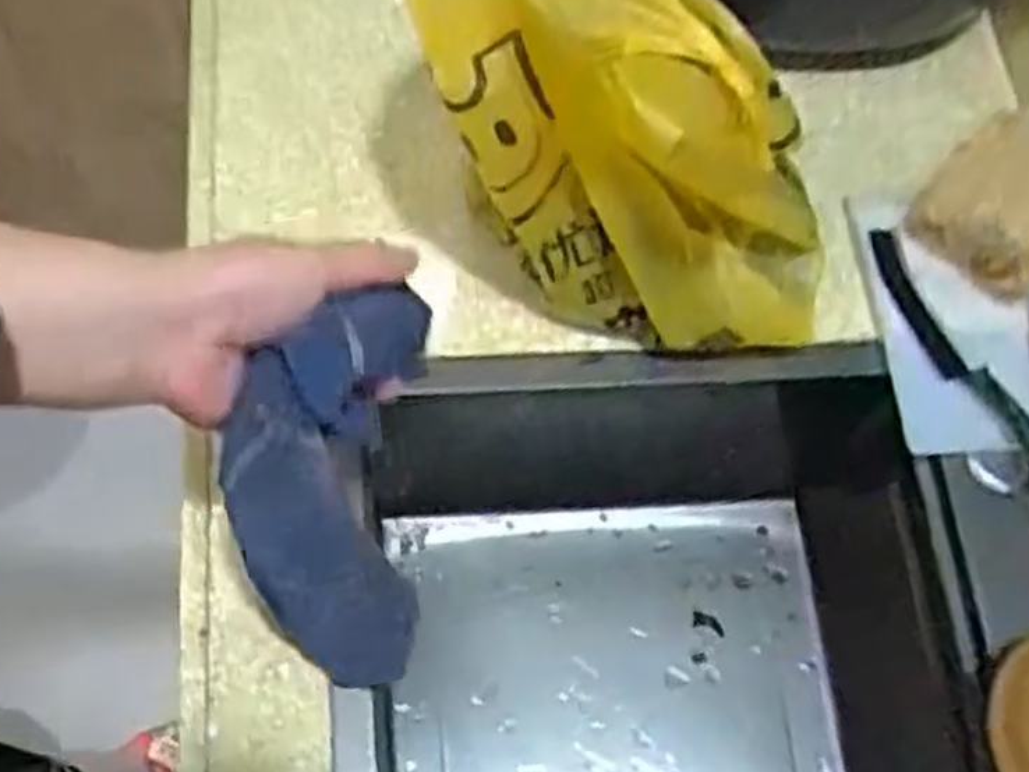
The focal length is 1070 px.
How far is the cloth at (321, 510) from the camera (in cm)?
53.3
